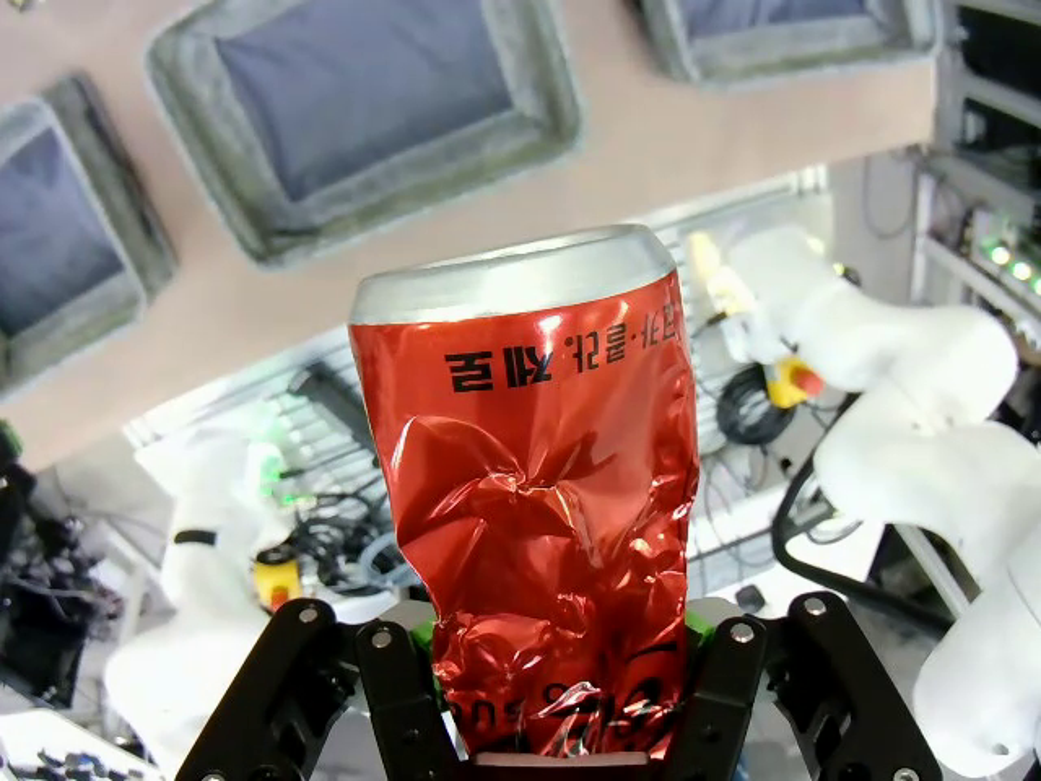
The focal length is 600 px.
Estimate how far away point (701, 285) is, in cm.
77.3
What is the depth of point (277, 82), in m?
0.405
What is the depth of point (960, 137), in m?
1.342
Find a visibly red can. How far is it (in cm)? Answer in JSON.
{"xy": [526, 373], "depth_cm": 9.2}
